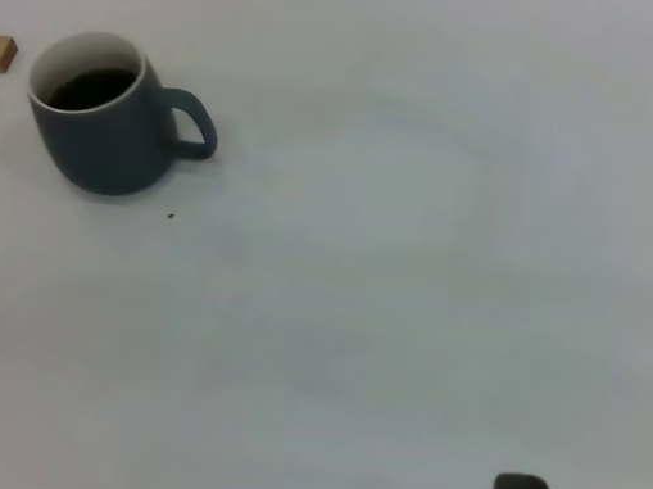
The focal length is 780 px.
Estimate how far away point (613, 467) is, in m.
0.49
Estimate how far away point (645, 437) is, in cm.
49.7
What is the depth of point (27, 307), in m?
0.55
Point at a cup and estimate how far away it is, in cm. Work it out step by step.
Pixel: (108, 121)
Edges: (80, 35), (153, 184)
Apparent span = √((153 - 80)² + (184 - 35)²) = 166 px
True span ≈ 11.9 cm
Distance = focal length · true span / apparent span = 780 · 11.9 / 166 = 55.9 cm
